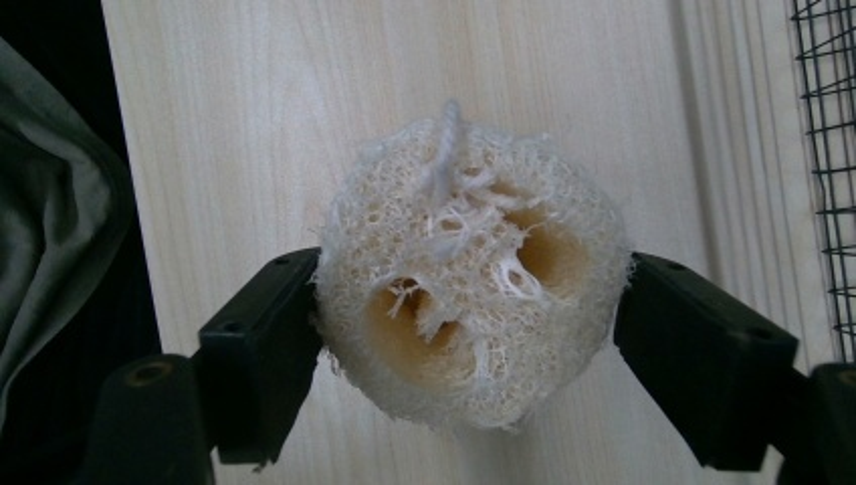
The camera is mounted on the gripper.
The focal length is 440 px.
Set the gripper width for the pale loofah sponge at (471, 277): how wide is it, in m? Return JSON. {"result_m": 0.050}
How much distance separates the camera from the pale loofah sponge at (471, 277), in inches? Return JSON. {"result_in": 2.8}
